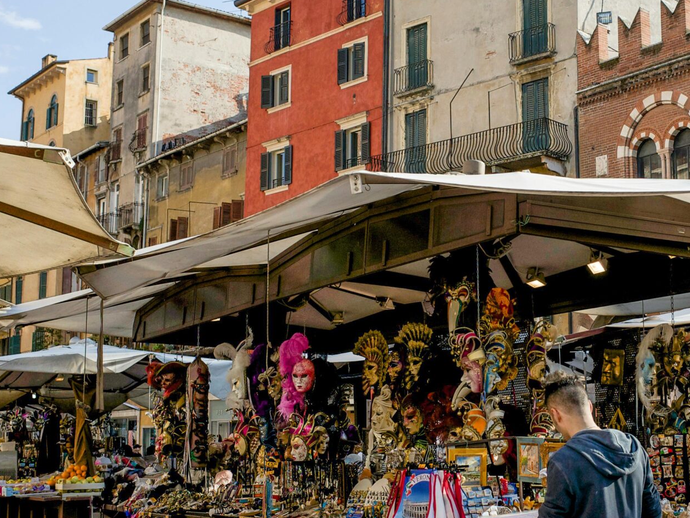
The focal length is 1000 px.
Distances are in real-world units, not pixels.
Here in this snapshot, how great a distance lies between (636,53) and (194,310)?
15.6 m

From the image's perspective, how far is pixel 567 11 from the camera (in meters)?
24.1

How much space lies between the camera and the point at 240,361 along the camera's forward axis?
26.8 ft

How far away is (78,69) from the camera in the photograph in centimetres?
4852

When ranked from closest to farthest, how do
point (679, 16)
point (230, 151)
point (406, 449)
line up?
point (406, 449) < point (679, 16) < point (230, 151)

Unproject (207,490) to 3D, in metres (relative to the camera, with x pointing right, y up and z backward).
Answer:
(-1.10, -1.88, -8.38)

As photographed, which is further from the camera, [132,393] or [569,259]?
[132,393]

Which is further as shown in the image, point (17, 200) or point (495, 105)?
point (495, 105)

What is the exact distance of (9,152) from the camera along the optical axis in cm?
384

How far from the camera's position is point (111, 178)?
4265cm

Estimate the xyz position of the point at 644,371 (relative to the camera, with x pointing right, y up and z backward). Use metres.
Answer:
(2.22, -0.83, -7.21)

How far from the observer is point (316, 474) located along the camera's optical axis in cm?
751

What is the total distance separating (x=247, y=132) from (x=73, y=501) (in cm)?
2278

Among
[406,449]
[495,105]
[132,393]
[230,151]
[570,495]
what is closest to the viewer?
[570,495]

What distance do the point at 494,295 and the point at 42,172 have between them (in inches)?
110

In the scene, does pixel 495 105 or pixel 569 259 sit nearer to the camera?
pixel 569 259

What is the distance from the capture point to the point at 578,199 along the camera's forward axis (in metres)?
5.40

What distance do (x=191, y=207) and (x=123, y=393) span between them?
20894 millimetres

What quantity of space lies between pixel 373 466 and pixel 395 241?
1.59 meters

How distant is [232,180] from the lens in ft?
113

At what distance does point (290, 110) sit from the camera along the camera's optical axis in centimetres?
3176

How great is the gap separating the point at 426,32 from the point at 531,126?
5.50 meters

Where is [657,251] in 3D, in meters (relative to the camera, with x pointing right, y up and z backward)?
(1.88, 0.05, -5.85)
